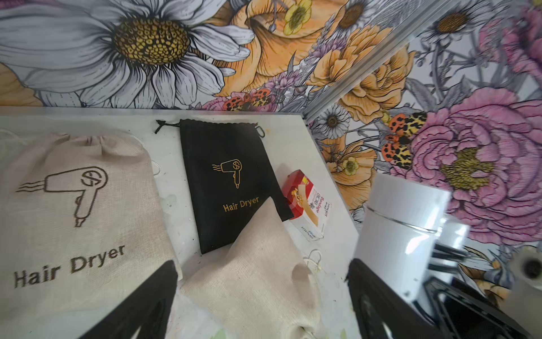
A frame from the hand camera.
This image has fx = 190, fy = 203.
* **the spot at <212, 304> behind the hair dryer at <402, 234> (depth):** 0.09 meters
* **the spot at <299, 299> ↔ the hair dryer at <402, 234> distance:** 0.20 meters
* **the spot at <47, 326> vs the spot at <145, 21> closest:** the spot at <47, 326>
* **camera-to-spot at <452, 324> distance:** 0.20 meters
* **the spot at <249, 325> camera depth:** 0.27 meters
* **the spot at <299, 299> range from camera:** 0.30 meters
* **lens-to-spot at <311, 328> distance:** 0.29 meters
